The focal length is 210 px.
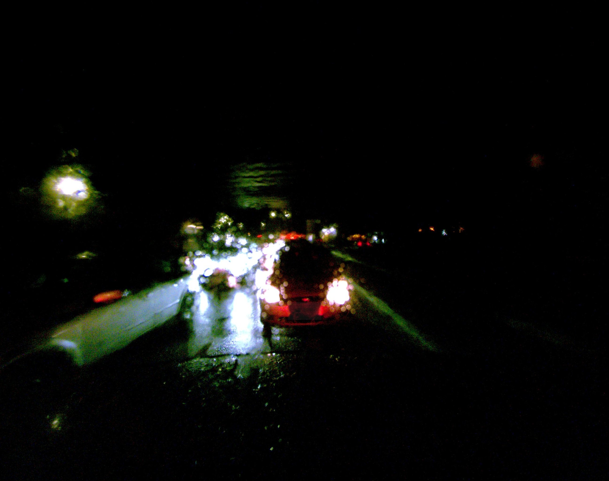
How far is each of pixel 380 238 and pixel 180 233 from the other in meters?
51.5

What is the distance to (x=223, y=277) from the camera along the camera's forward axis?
8.13m

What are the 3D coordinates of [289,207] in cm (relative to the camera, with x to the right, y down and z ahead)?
(-169, -365, 2225)

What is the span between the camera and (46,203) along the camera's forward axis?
32.4 feet

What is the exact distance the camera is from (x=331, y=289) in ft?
12.5

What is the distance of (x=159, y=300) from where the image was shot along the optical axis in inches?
139

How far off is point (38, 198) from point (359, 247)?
25.6m

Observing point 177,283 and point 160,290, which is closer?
point 160,290

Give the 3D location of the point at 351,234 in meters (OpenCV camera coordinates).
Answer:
(15.34, -2.99, 72.34)

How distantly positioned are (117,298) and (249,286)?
18.9 feet

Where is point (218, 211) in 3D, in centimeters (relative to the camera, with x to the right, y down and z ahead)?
(-970, -352, 2369)

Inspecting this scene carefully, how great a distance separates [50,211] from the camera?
10.1 m

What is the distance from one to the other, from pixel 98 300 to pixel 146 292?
695mm

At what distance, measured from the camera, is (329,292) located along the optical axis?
368cm

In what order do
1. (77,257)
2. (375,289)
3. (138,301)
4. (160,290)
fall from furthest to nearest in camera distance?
(77,257), (375,289), (160,290), (138,301)

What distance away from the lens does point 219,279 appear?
26.8 feet

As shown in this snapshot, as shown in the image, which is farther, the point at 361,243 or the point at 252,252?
the point at 361,243

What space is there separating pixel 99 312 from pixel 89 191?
14206mm

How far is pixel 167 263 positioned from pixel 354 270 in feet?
25.5

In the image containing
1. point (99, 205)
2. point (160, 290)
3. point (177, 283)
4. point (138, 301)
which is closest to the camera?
point (138, 301)

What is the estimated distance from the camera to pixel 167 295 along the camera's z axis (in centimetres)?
372

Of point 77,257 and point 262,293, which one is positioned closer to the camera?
point 262,293

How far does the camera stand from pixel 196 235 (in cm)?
2405
